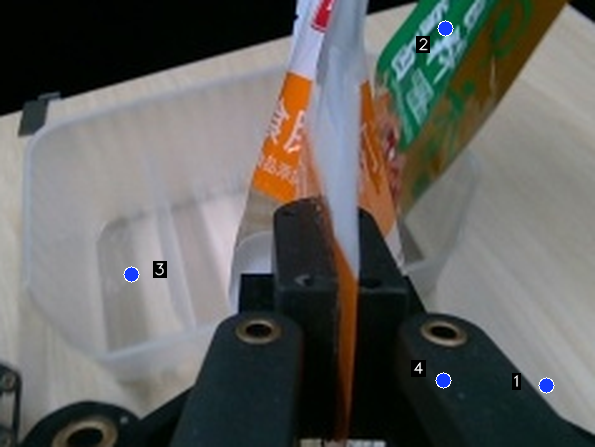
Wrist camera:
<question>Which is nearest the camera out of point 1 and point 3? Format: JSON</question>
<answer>{"value": "point 1"}</answer>
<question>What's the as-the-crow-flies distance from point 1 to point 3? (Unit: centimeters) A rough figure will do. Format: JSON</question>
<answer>{"value_cm": 26}</answer>
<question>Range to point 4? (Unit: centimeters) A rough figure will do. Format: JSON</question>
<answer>{"value_cm": 6}</answer>
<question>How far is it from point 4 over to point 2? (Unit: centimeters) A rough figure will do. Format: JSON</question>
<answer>{"value_cm": 26}</answer>
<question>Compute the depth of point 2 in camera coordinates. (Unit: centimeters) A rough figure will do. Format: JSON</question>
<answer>{"value_cm": 29}</answer>
